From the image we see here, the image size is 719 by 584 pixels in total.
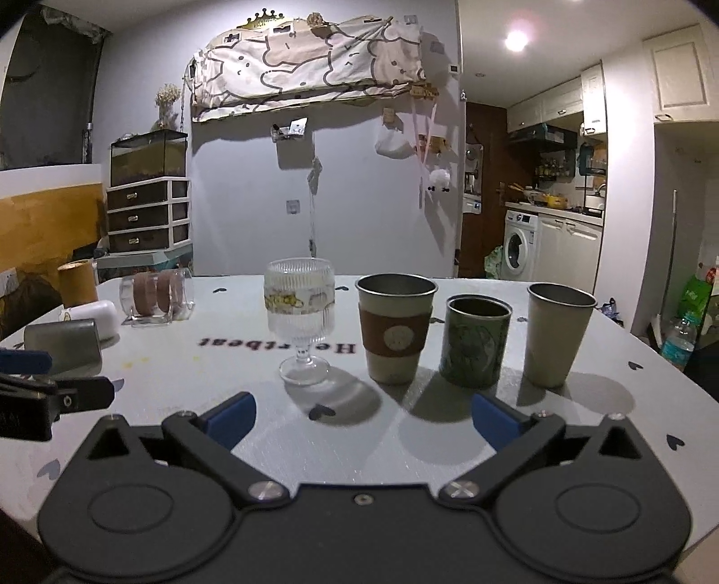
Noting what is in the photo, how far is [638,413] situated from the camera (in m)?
0.270

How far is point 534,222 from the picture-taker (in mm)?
2527

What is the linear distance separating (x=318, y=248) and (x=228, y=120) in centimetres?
69.4

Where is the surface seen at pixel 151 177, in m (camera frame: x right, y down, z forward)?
(-0.851, -0.530, 1.045)

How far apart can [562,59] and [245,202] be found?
85.58 inches

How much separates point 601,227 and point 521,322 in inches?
68.63

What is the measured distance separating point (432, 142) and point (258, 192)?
733 mm

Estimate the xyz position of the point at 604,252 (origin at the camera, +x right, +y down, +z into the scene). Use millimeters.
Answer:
(1443, -353, 1629)

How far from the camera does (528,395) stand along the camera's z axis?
0.325 m

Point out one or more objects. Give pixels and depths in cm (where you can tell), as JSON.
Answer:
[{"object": "ribbed stemmed glass", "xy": [300, 315]}, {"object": "green patterned cup", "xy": [477, 342], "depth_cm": 32.7}, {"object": "brown sleeve", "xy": [396, 328], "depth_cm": 32.0}, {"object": "plain metal cup", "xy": [557, 333], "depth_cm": 30.8}]

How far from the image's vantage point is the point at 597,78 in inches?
52.87

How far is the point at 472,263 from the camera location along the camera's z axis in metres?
3.389

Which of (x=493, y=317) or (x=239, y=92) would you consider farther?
(x=239, y=92)

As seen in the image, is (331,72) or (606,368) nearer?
(606,368)

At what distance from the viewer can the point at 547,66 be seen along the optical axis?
1.615m

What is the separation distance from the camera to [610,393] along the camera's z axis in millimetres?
312

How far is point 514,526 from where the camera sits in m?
0.043

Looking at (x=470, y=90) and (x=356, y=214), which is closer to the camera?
(x=356, y=214)
